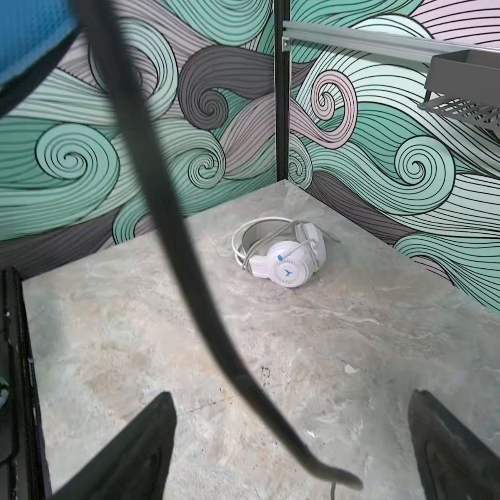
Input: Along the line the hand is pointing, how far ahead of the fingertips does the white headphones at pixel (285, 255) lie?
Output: 41.0 cm.
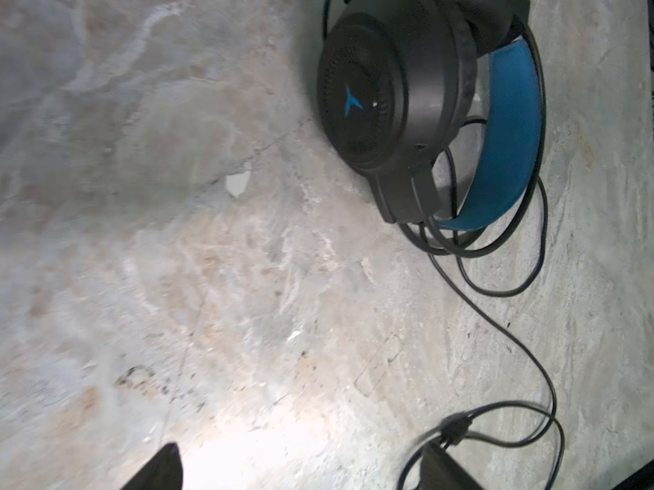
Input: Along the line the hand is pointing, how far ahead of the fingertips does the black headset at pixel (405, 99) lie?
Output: 12.5 cm.
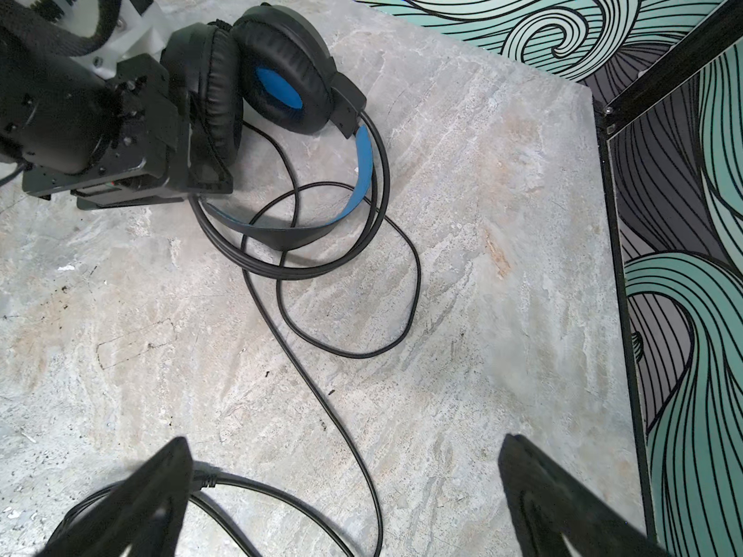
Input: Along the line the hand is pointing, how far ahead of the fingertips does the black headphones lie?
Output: 25.7 cm.
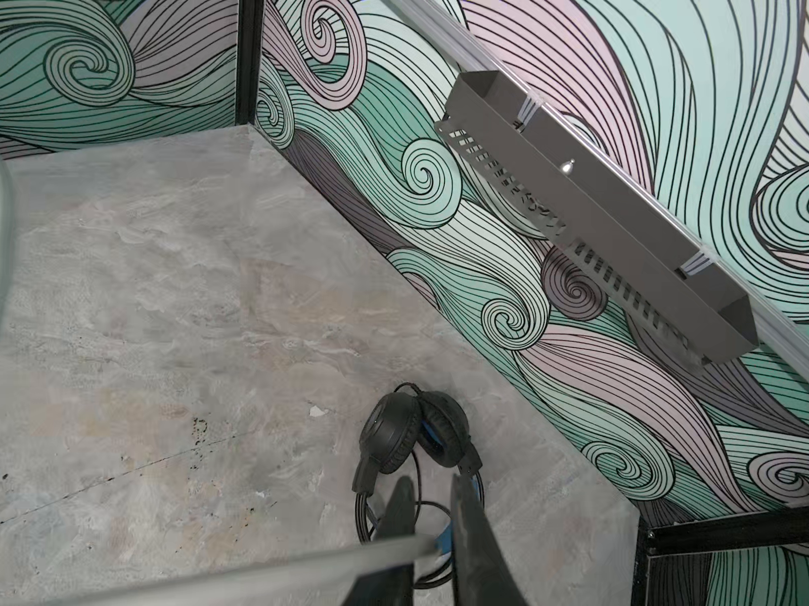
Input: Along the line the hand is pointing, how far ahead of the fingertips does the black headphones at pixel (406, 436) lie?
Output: 25.2 cm.
